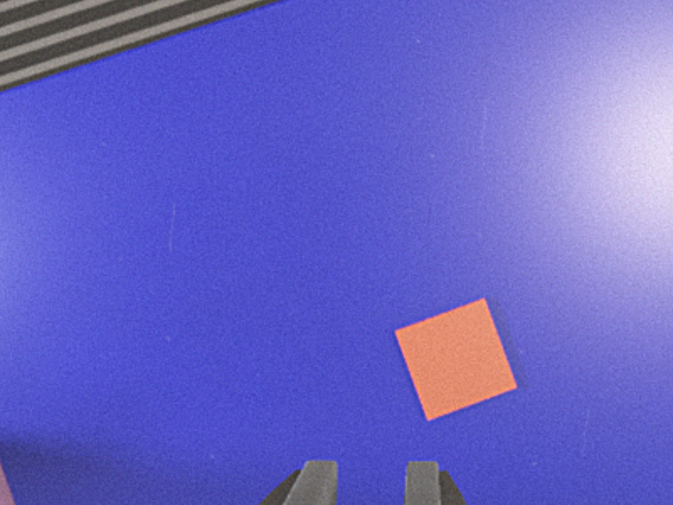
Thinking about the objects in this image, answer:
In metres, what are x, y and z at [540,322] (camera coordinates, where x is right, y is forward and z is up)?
(0.108, 0.409, -0.037)

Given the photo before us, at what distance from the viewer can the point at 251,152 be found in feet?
1.379

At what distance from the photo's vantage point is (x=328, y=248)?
41.8 cm

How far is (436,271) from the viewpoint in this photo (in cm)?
41.4

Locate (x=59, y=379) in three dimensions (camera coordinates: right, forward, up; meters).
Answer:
(-0.142, 0.435, -0.066)

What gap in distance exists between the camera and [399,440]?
16.49 inches

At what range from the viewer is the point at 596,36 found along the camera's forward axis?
1.315 feet

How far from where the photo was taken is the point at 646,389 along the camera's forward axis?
405 millimetres

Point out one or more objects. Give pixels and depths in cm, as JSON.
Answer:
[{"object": "tile", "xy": [455, 359], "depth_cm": 41.0}]

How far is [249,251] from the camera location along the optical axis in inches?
16.63

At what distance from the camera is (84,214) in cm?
43.0
